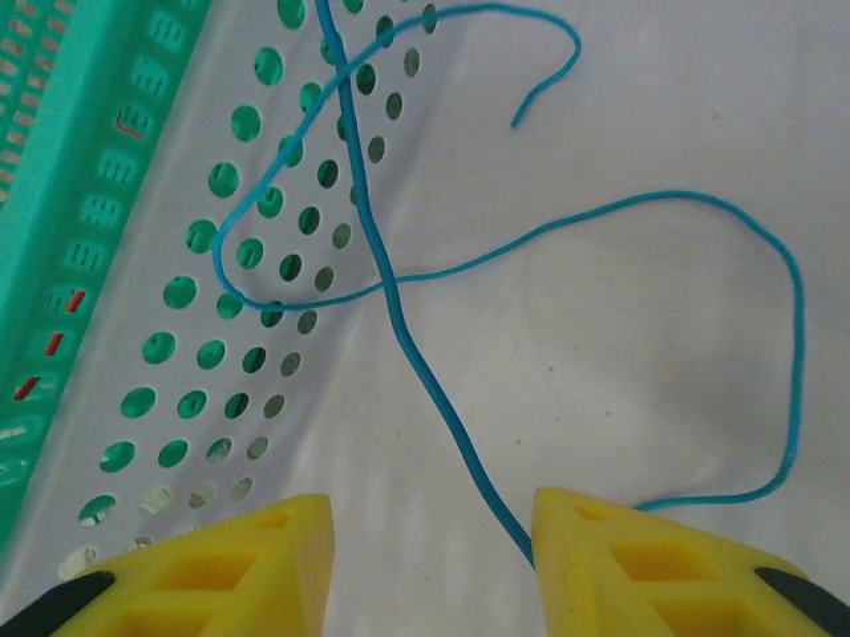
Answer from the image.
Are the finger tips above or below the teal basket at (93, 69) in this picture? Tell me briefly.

In the picture, the finger tips are below the teal basket at (93, 69).

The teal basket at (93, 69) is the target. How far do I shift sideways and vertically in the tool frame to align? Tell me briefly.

Go 6.1 centimeters left and 7.3 centimeters up.

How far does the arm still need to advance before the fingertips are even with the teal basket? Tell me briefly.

It's 3.4 centimeters.

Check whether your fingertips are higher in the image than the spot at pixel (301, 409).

No.

